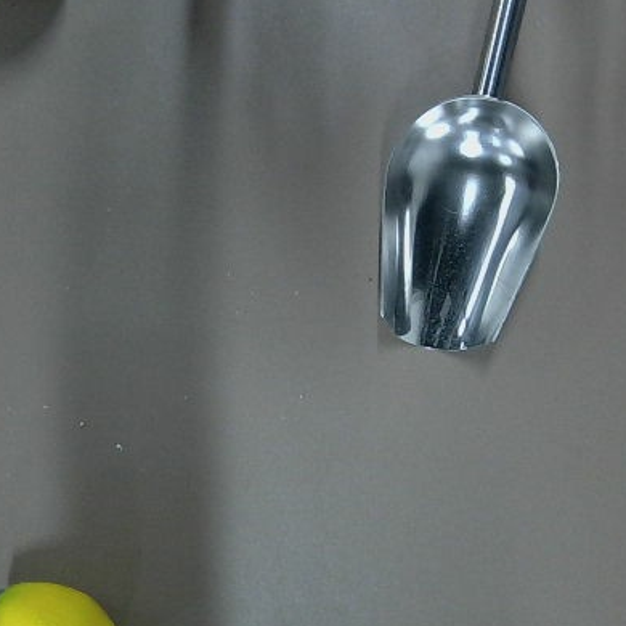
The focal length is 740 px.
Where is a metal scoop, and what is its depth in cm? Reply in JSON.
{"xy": [471, 180], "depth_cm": 42.5}
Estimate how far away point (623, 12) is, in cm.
46.1
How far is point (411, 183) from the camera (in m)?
0.427
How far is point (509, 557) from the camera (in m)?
0.449
